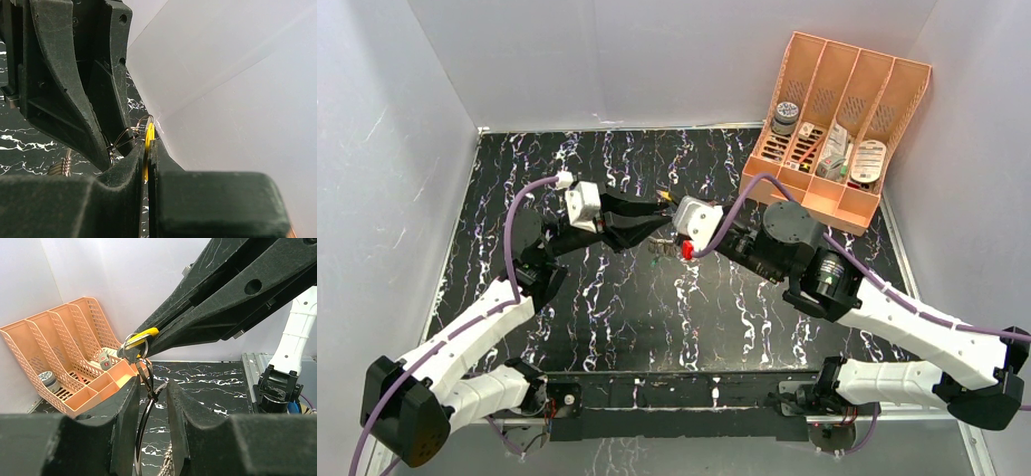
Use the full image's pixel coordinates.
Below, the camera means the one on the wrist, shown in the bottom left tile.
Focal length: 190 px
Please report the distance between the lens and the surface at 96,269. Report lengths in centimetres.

70.9 cm

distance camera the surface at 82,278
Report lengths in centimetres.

74.5 cm

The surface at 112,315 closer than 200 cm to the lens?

Yes

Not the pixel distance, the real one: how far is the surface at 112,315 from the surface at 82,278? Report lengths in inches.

6.9 in

